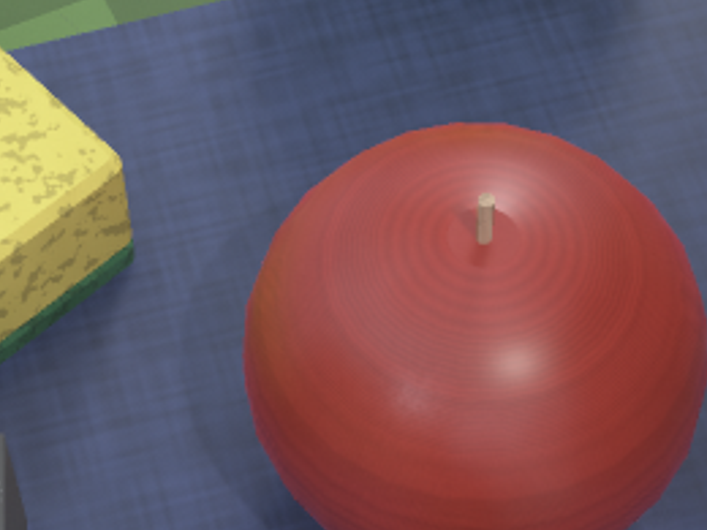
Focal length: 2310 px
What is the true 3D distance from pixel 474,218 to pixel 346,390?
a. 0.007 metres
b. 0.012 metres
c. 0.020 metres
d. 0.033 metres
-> d.
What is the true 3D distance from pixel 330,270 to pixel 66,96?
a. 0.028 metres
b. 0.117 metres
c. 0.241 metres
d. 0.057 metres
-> b.
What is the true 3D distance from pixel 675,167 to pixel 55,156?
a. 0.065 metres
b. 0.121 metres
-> b.
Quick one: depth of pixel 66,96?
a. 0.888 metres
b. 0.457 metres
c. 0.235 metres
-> b.
